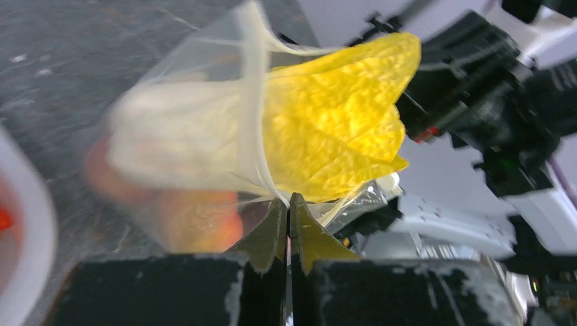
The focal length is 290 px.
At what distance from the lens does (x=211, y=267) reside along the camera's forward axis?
3.3 centimetres

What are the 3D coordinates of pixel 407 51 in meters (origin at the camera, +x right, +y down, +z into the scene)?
(0.065, -0.064, 0.167)

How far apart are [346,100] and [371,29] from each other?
439 mm

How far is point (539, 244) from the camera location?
0.449 metres

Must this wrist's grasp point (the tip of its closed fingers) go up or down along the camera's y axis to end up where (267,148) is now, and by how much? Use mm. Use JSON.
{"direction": "up", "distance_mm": 27}

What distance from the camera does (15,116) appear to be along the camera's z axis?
30.5cm

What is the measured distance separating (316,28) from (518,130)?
0.604 meters

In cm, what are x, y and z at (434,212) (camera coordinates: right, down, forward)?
(23.3, 8.1, 48.4)

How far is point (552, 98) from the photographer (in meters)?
0.251

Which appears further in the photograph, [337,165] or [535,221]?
[535,221]

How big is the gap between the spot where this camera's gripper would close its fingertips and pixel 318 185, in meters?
0.019

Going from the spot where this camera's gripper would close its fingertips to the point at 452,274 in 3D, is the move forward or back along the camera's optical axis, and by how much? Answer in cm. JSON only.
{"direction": "back", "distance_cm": 11.7}

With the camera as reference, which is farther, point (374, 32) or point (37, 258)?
point (374, 32)

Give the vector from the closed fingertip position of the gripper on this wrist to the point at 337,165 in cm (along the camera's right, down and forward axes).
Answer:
(2.5, -1.8, 0.8)

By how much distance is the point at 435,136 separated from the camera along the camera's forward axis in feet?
0.816

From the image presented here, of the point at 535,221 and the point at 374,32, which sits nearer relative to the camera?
the point at 535,221

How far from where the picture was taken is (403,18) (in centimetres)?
55.3

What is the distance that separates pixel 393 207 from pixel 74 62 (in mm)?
490

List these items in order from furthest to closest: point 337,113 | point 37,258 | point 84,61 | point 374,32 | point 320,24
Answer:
1. point 320,24
2. point 374,32
3. point 84,61
4. point 37,258
5. point 337,113

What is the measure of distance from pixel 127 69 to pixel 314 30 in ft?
1.720

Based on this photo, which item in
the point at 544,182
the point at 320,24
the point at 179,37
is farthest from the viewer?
the point at 320,24

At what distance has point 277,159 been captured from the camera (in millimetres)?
154

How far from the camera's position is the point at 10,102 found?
12.03 inches

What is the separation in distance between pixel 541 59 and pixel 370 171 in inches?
23.94

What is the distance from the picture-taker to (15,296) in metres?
0.171

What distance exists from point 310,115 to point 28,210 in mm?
188

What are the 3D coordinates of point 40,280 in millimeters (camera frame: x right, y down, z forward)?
(-155, 72, 179)
